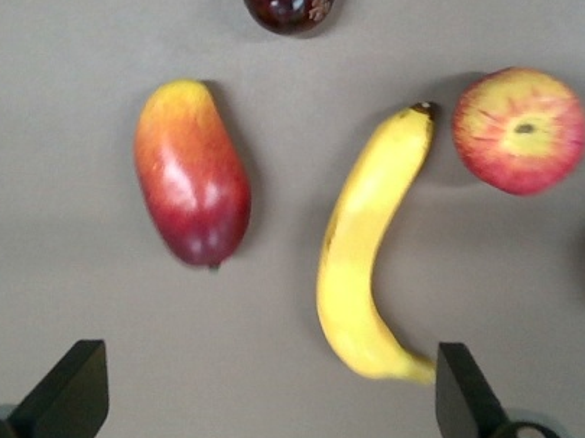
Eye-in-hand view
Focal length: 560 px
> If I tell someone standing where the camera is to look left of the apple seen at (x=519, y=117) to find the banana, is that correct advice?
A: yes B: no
A
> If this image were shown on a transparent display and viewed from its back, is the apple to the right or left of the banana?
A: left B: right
A
